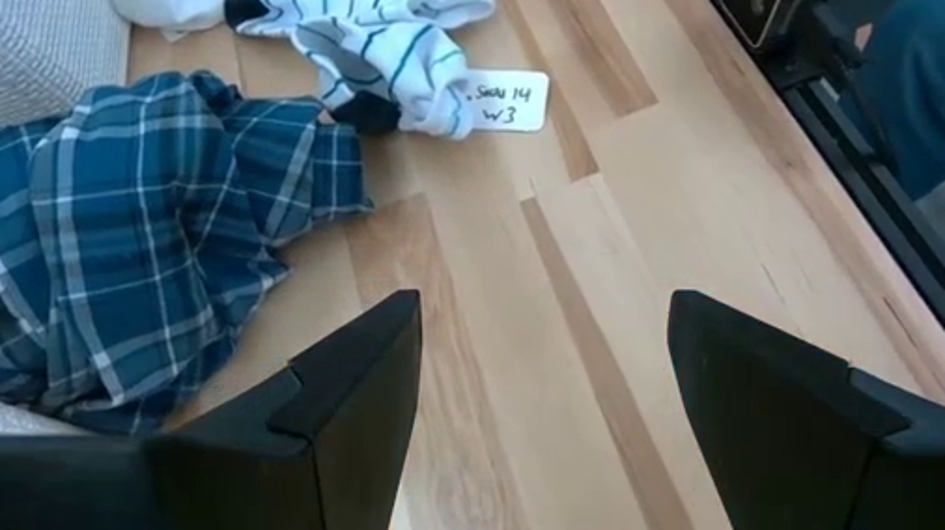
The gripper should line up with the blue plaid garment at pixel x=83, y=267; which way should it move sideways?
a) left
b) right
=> a
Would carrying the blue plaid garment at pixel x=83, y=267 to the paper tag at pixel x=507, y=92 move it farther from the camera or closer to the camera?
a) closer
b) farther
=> b
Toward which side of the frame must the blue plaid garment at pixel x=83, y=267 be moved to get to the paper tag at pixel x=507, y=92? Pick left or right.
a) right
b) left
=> a
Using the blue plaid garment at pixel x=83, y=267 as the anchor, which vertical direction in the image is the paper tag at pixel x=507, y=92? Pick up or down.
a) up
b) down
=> a
